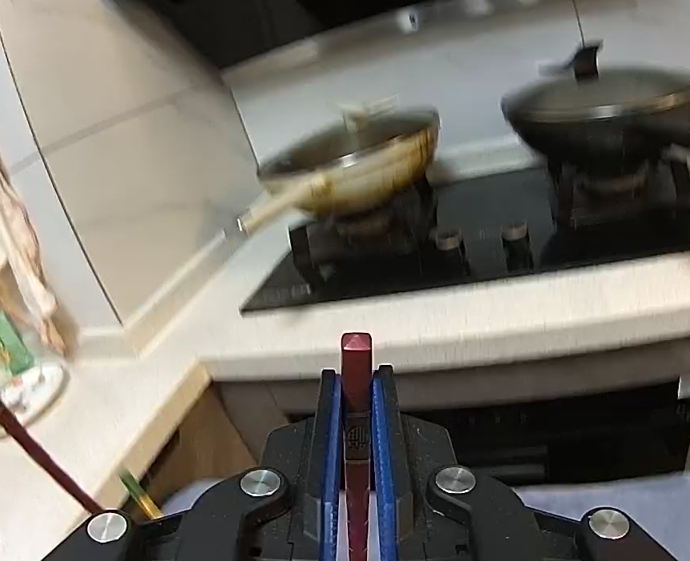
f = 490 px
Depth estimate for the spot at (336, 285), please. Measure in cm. Approx. 74.8 centimetres.
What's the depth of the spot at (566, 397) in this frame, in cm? Approx. 56.7 centimetres.
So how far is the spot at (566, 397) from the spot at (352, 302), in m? Approx. 0.318 metres.
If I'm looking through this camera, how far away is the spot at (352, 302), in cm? Approx. 69.6 centimetres.
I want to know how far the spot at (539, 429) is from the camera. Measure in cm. Approx. 60.6 centimetres.
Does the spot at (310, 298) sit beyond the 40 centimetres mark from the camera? Yes.
